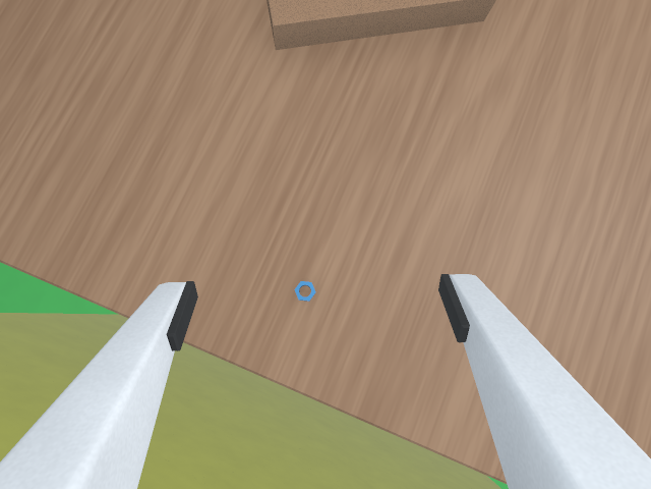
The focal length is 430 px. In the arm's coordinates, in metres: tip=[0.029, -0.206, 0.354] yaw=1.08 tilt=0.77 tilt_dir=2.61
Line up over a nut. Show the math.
Nut: pixel (302, 284)
Spot straight below the gripper: (310, 307)
Offset right in the image ≈ -0.007 m
Offset up in the image ≈ 0.019 m
Image right, in the arm's axes = (cos(yaw), sin(yaw)) = (cos(1.08), sin(1.08)) = (0.471, 0.882)
Image up, in the arm's axes = (-sin(yaw), cos(yaw)) = (-0.882, 0.471)
Move = offset right × image right + offset up × image up = -0.007 × (0.471, 0.882) + 0.019 × (-0.882, 0.471) = (-0.020, 0.003) m
Target = tip + move = (0.029, -0.206) + (-0.020, 0.003) = (0.009, -0.203) m
Length of the move = √((-0.020)² + 0.003²) = 0.02022 m
Lined up already (within 0.02 m)? 0.02022 ≥ 0.02, so no
